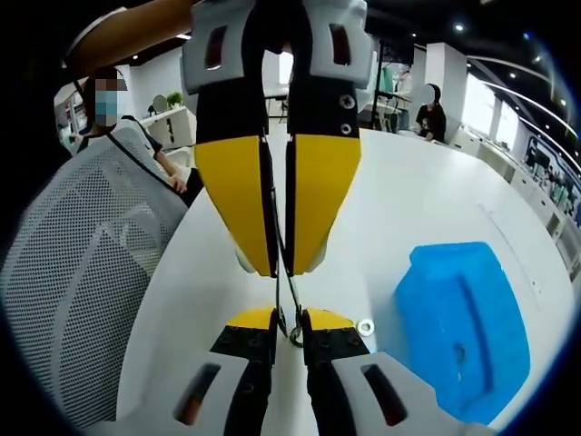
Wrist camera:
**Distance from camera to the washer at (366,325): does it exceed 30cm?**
No.

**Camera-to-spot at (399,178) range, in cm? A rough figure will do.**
32cm.

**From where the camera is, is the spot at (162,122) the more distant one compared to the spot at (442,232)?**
Yes.

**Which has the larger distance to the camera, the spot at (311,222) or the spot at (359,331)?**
The spot at (359,331).

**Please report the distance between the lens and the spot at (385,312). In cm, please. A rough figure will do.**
14cm.

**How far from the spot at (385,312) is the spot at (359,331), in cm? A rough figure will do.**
3cm.

